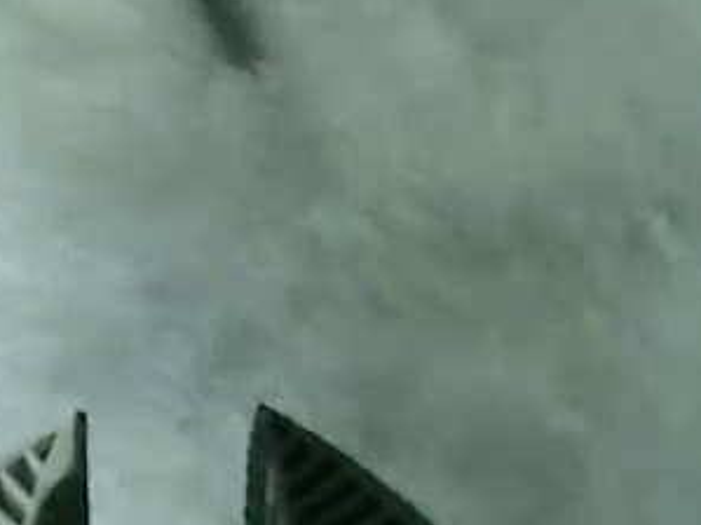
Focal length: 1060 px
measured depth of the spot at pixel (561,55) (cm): 14.0
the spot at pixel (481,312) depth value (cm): 14.1
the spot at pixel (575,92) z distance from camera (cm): 14.1
